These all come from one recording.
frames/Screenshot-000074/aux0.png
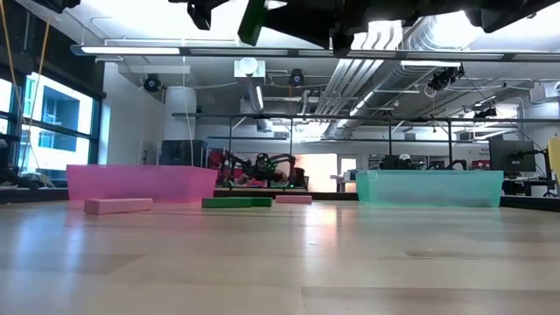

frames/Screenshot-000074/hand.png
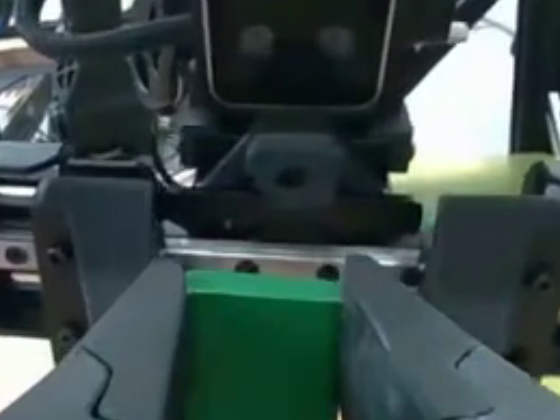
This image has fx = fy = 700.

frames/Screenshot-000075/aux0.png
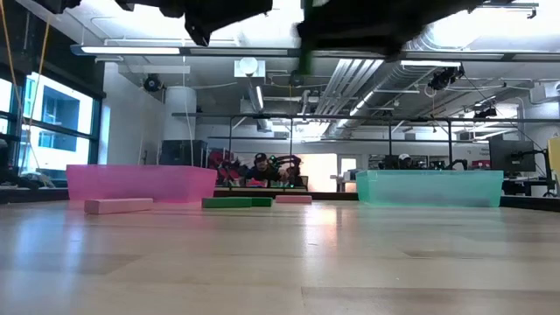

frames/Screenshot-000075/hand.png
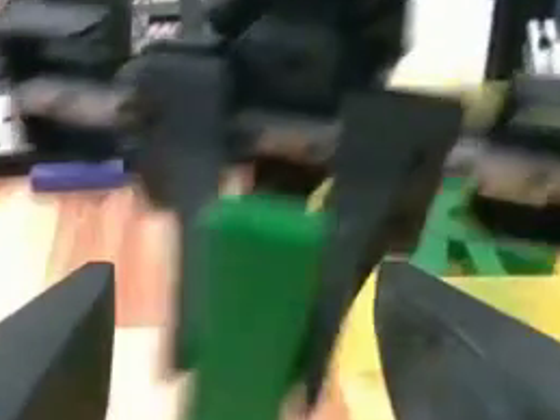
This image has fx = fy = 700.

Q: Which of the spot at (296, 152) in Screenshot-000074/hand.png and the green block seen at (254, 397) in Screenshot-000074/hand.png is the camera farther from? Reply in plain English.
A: The spot at (296, 152) in Screenshot-000074/hand.png is more distant.
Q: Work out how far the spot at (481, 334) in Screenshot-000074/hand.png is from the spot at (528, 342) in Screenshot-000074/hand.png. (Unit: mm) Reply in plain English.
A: They're about 11 mm apart.
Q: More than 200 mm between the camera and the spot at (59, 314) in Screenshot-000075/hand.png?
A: No.
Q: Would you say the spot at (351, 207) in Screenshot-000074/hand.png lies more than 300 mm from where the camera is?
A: No.
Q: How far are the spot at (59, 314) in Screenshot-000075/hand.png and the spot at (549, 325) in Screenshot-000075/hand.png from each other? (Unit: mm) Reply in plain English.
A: It comes to 338 mm.
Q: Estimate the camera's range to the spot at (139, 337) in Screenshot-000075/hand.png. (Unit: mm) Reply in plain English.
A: About 412 mm from the camera.
